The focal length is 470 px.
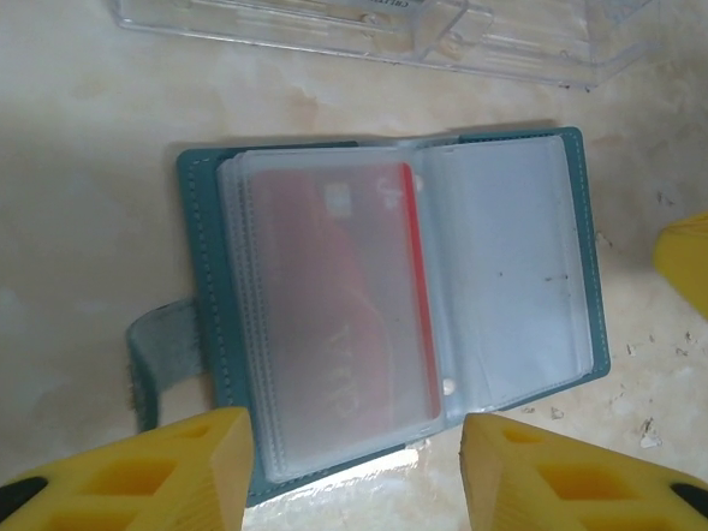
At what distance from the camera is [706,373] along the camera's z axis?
24.4 centimetres

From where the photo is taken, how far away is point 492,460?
0.076 meters

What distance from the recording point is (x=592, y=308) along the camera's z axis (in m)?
0.191

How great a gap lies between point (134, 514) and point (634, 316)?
22.8cm

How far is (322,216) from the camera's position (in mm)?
142

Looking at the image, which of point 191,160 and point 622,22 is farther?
point 622,22

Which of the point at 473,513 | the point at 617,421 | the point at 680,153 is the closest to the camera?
the point at 473,513

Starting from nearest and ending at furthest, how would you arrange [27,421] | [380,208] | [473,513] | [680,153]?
[473,513] → [27,421] → [380,208] → [680,153]

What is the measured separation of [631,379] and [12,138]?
25.2 cm

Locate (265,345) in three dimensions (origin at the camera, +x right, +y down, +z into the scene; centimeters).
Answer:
(-2.5, 2.3, 13.5)

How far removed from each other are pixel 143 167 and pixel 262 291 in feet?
0.156

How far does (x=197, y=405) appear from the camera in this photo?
134mm

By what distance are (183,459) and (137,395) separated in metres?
0.066

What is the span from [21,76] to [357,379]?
123 millimetres

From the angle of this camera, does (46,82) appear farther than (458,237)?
No

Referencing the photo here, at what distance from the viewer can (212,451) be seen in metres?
0.072

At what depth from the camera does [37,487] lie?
6.2cm

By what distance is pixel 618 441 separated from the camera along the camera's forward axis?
0.212 metres

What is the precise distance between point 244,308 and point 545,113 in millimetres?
152

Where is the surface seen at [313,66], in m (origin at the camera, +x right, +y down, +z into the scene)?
(-0.013, -0.065, 0.154)

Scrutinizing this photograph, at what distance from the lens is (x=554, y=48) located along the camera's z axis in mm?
205

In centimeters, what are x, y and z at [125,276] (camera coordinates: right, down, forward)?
(-6.2, 0.3, 12.7)
